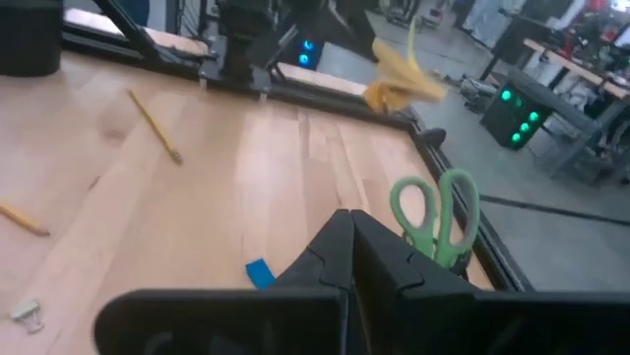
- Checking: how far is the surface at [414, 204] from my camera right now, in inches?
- About 19.1 inches.
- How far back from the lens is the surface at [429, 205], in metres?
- About 0.272 metres from the camera.
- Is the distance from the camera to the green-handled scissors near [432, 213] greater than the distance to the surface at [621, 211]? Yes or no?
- no
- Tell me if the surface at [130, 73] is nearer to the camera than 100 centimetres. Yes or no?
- yes
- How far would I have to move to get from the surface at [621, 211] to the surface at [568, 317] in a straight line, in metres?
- I'd say 3.786 metres.
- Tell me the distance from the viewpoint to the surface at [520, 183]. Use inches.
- Roughly 101.0 inches from the viewpoint.
